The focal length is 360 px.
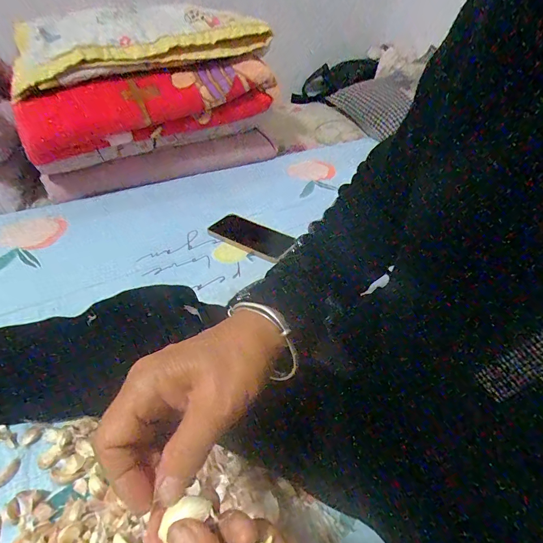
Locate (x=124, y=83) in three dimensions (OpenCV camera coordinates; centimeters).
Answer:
(-27.0, -34.5, 65.9)

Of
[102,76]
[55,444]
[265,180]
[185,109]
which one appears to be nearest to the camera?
[55,444]

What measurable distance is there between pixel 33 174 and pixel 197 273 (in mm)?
449

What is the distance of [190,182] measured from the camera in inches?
33.67

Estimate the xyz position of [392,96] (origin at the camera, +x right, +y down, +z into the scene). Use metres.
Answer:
(0.421, -0.607, 1.241)

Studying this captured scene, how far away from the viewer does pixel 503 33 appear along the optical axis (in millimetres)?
220

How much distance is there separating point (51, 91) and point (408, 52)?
3.951 ft

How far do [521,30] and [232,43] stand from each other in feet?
2.366

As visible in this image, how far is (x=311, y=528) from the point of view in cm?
32.8

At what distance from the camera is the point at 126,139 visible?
2.452 ft

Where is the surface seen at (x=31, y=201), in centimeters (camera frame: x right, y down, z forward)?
(-54.9, -16.1, 81.8)

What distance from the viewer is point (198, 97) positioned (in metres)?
0.821

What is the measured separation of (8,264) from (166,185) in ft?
1.164

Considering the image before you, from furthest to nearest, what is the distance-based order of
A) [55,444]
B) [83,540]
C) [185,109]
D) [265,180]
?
1. [265,180]
2. [185,109]
3. [55,444]
4. [83,540]

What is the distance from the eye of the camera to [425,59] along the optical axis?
51.12 inches

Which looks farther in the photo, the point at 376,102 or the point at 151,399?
the point at 376,102

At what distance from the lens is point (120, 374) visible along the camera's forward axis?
40.5 centimetres

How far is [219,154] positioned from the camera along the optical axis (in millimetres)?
964

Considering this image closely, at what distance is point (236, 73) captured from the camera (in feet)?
2.675

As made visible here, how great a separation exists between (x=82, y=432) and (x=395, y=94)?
4.322 feet

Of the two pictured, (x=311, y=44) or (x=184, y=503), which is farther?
(x=311, y=44)

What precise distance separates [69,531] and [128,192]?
64.5cm

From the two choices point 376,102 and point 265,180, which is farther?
point 376,102
